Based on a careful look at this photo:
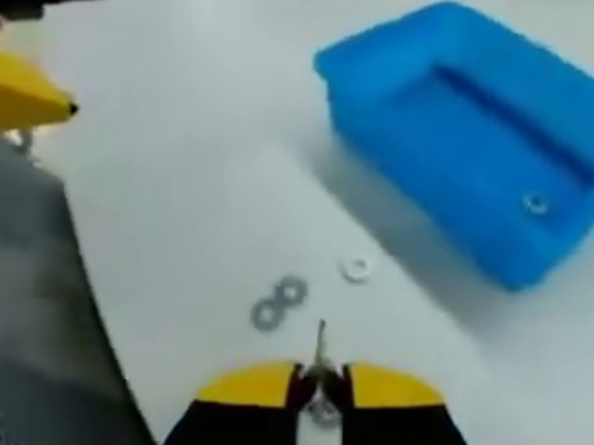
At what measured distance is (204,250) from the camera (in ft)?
0.722

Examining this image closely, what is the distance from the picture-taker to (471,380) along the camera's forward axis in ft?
0.527

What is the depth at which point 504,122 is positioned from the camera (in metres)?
0.235

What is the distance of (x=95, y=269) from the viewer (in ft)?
0.729

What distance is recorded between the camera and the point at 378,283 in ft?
0.641

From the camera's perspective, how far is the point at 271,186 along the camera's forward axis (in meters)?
0.238

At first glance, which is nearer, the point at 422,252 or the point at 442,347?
the point at 442,347

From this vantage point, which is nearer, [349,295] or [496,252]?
[496,252]

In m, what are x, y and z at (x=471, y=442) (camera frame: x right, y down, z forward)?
(0.071, 0.096, 0.145)

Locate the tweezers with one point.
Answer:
(316, 349)

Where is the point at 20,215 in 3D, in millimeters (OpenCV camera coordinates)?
(-176, 2, 219)

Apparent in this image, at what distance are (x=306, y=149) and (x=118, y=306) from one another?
0.145m

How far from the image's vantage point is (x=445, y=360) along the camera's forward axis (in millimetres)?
168

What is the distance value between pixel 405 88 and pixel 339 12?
13.5 cm

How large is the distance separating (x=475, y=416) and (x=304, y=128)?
0.644 feet

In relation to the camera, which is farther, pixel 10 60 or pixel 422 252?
pixel 422 252

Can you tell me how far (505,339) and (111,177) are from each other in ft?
0.843

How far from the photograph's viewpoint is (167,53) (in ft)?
1.129
